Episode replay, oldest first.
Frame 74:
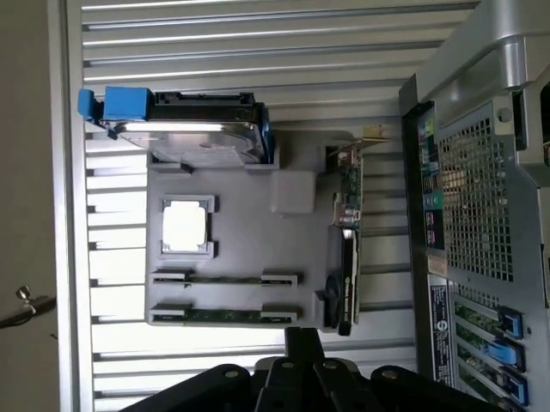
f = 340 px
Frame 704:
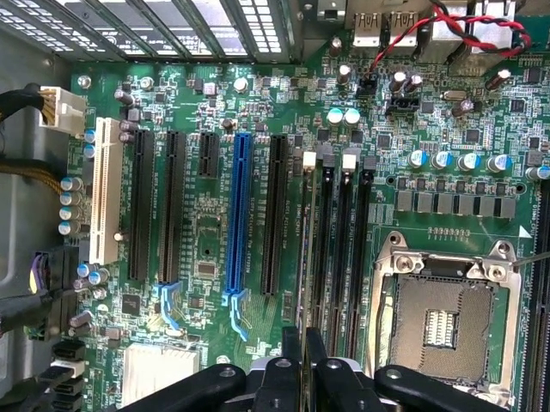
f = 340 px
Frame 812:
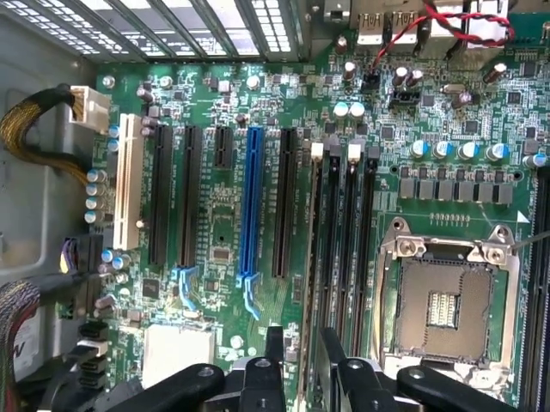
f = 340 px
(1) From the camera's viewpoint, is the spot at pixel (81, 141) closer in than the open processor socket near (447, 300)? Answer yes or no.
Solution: No.
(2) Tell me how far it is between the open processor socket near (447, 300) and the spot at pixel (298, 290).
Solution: About 8.7 cm, straight-line.
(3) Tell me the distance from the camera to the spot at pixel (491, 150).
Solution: Maybe 18.4 cm.
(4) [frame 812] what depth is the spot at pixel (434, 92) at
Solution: Somewhere near 19.5 cm.
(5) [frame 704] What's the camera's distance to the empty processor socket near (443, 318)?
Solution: 18.4 cm, roughly.
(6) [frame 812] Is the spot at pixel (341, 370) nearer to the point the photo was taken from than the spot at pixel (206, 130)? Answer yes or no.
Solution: Yes.
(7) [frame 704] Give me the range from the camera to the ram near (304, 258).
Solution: Its depth is about 19.3 cm.
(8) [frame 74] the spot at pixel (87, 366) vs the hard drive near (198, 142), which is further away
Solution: Probably the spot at pixel (87, 366).
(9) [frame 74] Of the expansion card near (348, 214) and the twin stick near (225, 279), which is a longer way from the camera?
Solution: The twin stick lies farther out.
